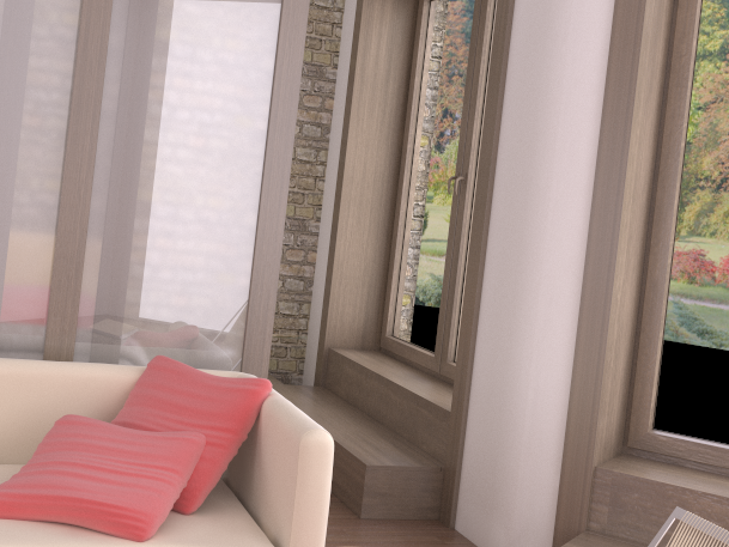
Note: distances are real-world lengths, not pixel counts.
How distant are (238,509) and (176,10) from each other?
5.60 feet

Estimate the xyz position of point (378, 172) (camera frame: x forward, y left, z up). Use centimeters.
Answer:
(652, -9, 62)

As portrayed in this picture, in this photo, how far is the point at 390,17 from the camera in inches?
254

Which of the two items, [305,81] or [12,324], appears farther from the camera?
[305,81]

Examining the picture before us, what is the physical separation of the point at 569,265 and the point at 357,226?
2.49m

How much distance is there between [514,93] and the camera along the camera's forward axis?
456cm

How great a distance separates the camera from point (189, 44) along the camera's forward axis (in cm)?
368

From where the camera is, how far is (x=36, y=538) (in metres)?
2.70

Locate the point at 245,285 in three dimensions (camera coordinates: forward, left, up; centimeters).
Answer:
(384, 43, -4)

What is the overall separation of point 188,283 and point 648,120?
1.91m

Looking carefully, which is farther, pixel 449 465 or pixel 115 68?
pixel 449 465

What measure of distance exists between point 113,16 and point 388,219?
3218 mm

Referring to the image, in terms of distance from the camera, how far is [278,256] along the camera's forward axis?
12.7 ft

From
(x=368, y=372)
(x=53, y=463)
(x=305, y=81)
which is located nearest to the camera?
(x=53, y=463)

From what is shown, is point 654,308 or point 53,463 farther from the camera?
point 654,308

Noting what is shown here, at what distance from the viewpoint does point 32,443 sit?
133 inches

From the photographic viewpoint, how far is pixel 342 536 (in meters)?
4.46

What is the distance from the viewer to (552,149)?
4.23 metres

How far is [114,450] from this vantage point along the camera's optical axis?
9.95ft

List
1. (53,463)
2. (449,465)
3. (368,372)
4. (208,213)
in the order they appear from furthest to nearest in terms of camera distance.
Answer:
1. (368,372)
2. (449,465)
3. (208,213)
4. (53,463)

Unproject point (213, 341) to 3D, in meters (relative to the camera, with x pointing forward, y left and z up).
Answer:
(3.82, 0.54, -0.24)

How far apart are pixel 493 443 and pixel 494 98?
4.87 ft

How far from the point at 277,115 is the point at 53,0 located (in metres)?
0.87
